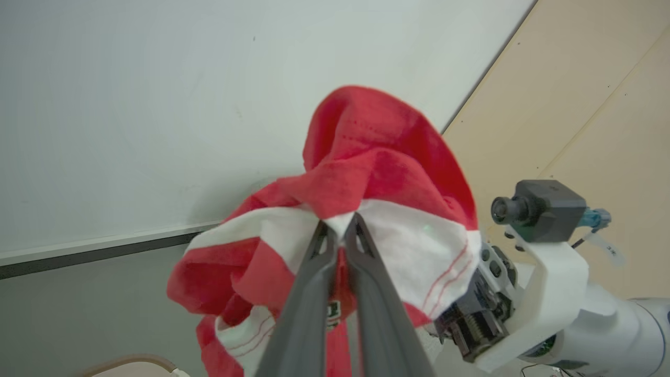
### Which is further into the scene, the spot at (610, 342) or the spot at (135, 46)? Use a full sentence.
Comparing how far the spot at (610, 342) and the spot at (135, 46) are from the camera, the farther is the spot at (135, 46).

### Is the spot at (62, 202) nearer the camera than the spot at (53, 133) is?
nope

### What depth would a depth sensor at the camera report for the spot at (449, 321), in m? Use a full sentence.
In this image, the depth of the spot at (449, 321) is roughly 0.166 m.

